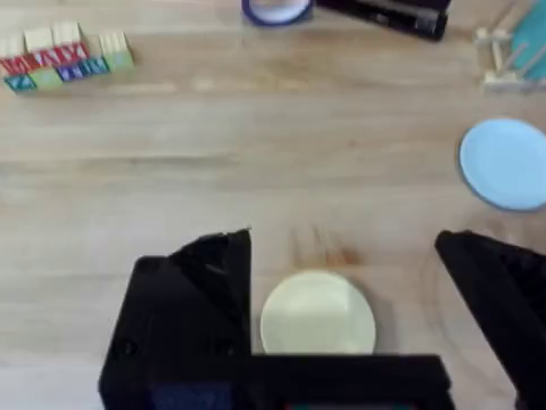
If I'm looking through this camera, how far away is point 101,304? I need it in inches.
16.5
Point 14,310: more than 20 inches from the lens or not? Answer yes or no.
No
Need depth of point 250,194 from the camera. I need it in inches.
18.5
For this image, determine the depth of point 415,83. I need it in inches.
20.9
